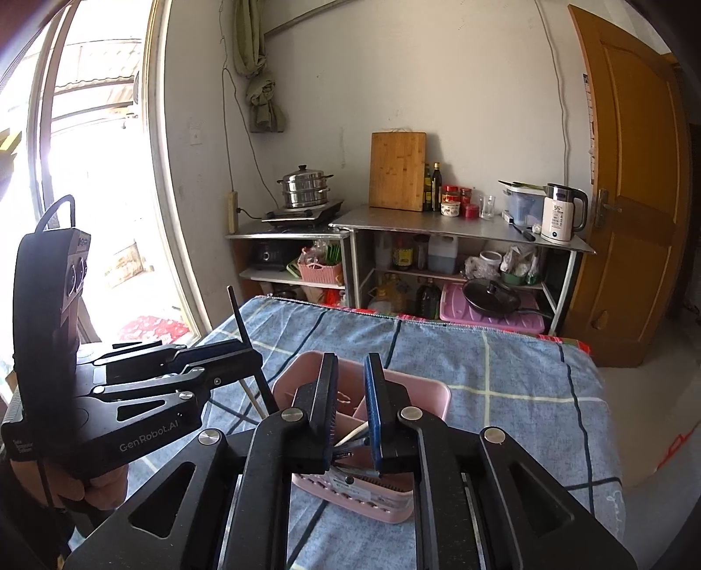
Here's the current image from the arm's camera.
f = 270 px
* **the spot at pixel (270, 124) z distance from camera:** 1.38 m
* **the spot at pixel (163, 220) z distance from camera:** 1.07 m
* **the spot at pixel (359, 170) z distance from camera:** 1.44 m
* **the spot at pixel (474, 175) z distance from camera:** 1.22 m
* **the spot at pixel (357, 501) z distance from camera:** 0.21 m
